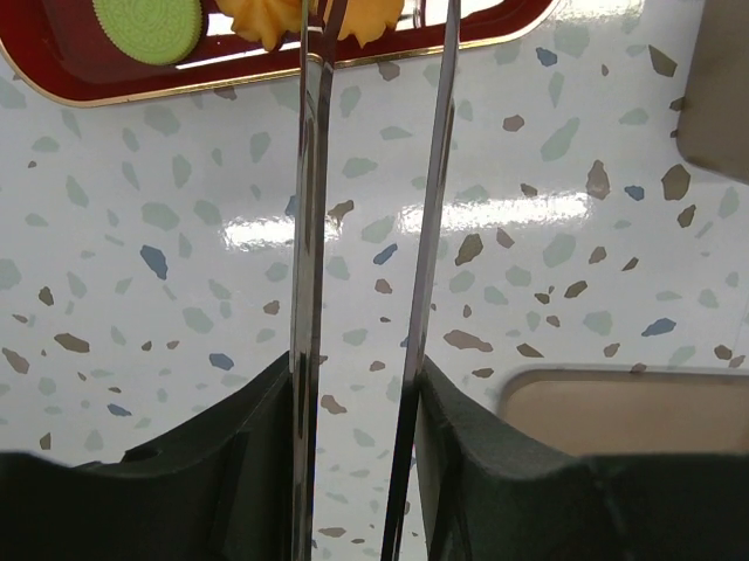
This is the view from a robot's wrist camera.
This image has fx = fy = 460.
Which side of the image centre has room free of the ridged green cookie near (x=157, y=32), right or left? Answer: Right.
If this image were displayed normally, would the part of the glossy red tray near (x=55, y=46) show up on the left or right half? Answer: Left.
